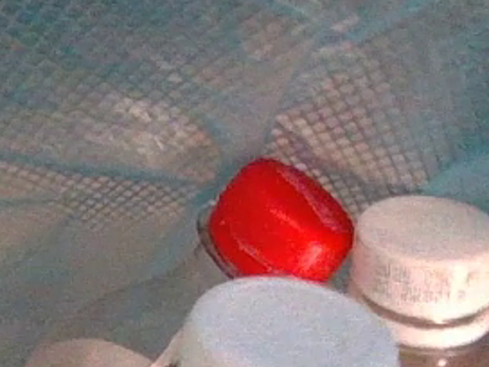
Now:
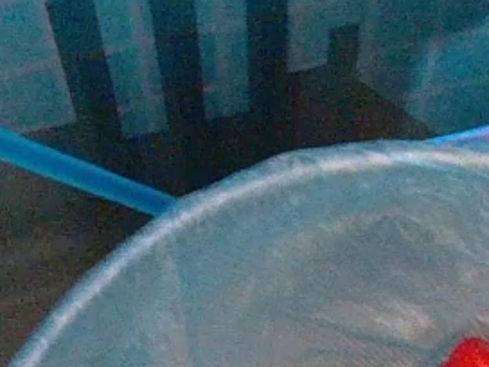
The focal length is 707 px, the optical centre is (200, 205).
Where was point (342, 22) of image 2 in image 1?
out of view
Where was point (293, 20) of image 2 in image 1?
out of view
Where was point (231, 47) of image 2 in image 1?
out of view
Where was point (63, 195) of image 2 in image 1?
out of view
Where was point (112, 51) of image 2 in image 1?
out of view
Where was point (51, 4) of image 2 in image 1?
out of view
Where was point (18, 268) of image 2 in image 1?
out of view
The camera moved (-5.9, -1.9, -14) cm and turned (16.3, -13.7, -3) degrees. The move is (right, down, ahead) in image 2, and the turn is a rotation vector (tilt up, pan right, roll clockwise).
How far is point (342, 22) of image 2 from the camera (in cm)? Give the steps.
In image 1: out of view, so can't triangulate
Depth ~ 33.6 cm
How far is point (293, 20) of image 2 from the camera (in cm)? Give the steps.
In image 1: out of view, so can't triangulate
Depth ~ 32.8 cm
